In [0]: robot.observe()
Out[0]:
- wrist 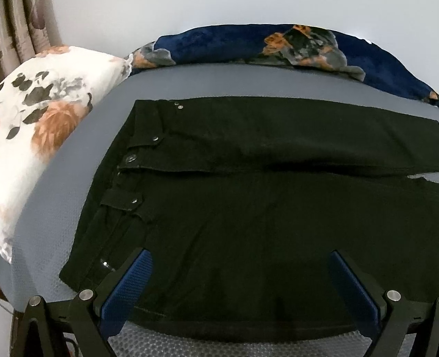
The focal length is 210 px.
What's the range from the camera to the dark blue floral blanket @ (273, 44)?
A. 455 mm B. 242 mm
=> A
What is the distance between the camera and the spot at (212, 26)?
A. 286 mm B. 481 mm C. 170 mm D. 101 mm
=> B
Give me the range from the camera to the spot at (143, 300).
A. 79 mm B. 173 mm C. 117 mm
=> B
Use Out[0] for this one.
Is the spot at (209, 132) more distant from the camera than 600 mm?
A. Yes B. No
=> B
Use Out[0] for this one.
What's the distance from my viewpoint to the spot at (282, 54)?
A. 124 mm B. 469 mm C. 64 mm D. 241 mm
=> B
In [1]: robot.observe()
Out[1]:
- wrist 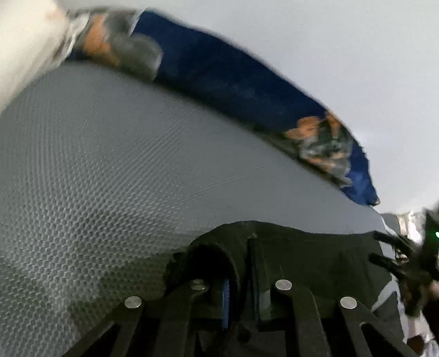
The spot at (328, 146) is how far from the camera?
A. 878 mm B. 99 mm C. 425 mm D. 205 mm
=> C
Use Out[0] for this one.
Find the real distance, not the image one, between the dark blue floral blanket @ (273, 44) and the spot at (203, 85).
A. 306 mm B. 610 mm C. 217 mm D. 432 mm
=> C
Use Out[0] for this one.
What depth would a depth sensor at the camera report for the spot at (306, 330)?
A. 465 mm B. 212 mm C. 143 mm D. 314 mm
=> C
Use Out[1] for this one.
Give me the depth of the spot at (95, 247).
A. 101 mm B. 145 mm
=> B
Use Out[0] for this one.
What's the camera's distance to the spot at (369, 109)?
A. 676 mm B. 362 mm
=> B
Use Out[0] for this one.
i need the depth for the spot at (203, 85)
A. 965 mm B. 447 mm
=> B
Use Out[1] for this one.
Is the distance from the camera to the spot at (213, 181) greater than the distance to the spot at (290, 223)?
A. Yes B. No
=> B
